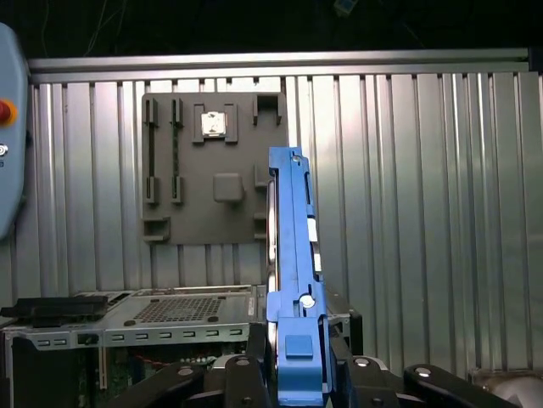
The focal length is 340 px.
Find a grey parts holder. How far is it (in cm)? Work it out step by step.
Position in the image: (208, 142)
Edges: (214, 93), (214, 243)
Span in pixels = 243 - 93 = 150 px
Physical span ~ 21.4 cm
Distance = focal length * physical span / span in pixels = 340 * 21.4 / 150 = 48.5 cm
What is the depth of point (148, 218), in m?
0.439
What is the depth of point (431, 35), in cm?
134.8
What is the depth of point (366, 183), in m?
0.500
